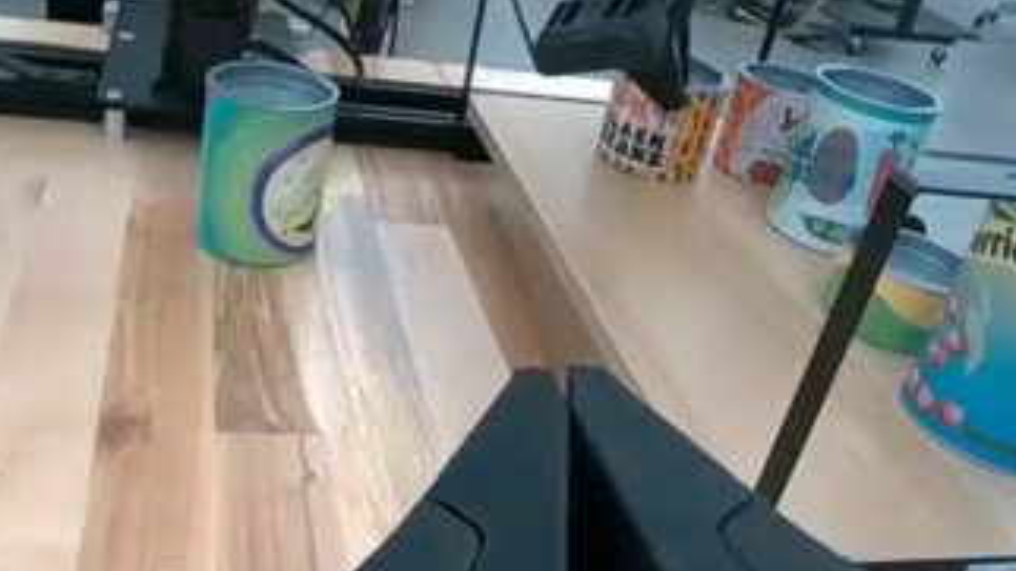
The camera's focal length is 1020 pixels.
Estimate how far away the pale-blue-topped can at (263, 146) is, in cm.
51.8
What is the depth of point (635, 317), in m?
0.451
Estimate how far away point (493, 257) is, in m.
0.567
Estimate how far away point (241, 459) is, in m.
0.388
